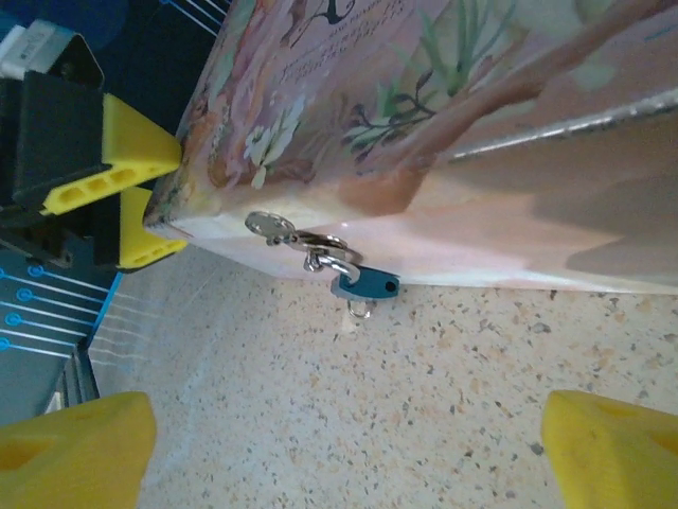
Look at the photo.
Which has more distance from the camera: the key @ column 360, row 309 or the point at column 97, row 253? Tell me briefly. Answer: Looks like the point at column 97, row 253.
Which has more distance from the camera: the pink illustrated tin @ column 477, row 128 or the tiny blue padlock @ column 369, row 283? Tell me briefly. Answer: Looks like the tiny blue padlock.
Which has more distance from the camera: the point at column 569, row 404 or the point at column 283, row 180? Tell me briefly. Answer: Looks like the point at column 283, row 180.
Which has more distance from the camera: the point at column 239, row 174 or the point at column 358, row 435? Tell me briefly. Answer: Looks like the point at column 358, row 435.
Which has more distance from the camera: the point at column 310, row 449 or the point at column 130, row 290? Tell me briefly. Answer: Looks like the point at column 130, row 290.
